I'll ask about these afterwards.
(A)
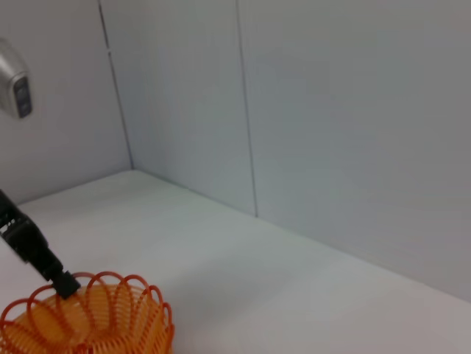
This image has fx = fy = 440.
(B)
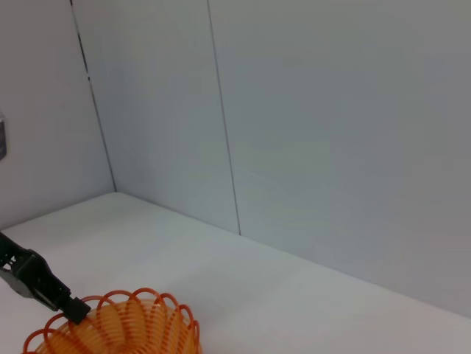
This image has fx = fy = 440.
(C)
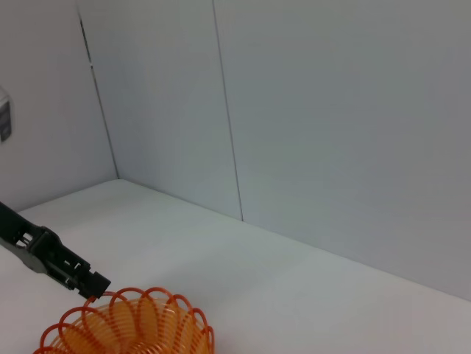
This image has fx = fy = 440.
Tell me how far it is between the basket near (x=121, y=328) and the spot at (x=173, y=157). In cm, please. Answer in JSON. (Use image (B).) {"answer_cm": 34}
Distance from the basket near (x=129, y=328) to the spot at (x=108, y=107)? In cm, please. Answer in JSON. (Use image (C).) {"answer_cm": 53}
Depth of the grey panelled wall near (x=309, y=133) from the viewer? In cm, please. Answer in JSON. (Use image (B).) {"answer_cm": 48}
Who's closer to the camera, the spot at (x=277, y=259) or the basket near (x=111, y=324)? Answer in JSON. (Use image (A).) {"answer": "basket near (x=111, y=324)"}
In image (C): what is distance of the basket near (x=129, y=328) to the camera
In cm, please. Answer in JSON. {"answer_cm": 42}
